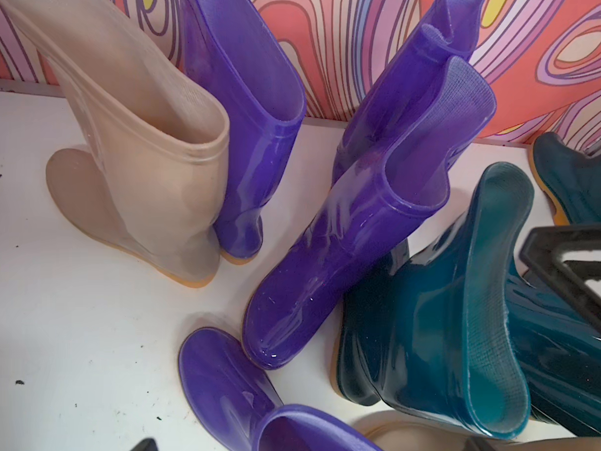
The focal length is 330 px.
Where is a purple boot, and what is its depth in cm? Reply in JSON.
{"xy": [393, 188], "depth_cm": 23.6}
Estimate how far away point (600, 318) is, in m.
0.13
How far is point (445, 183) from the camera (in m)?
0.24
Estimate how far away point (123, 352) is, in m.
0.38
